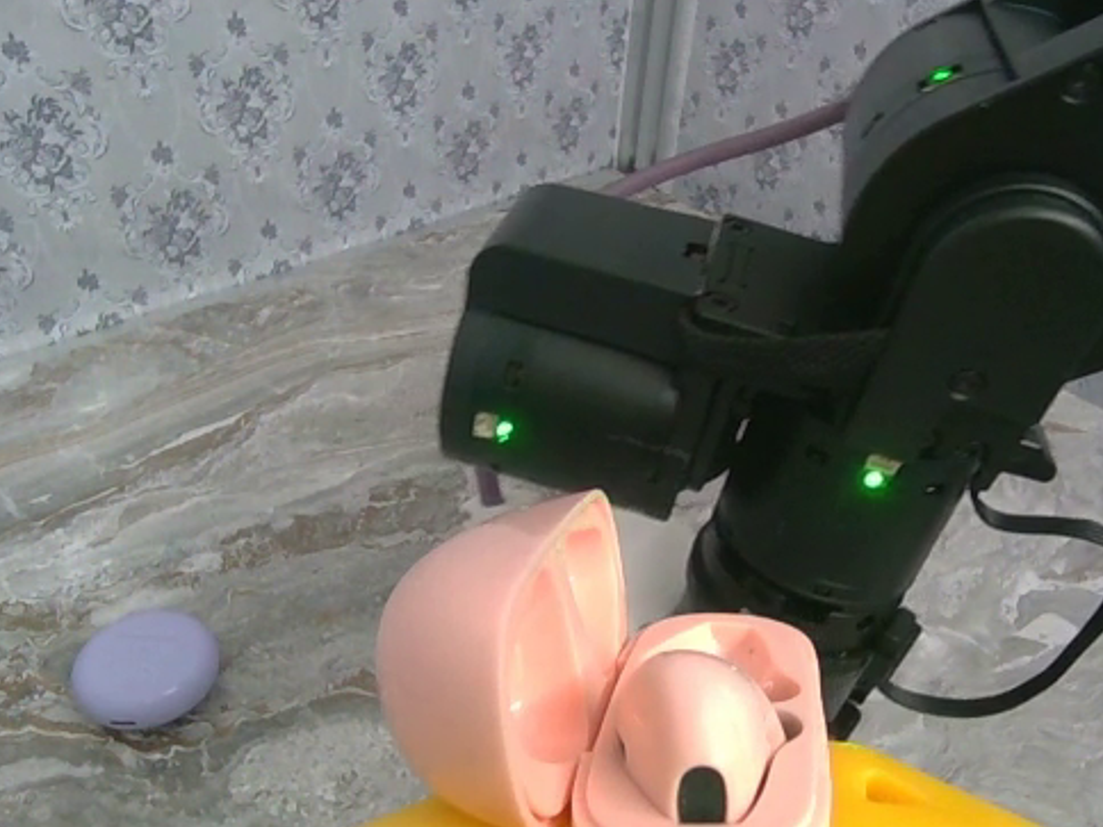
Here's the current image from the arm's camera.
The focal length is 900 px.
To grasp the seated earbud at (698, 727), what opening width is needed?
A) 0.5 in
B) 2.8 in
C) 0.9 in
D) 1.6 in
A) 0.5 in
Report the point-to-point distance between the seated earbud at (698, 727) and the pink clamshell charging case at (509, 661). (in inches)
0.6 in
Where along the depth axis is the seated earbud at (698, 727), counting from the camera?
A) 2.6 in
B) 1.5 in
A) 2.6 in
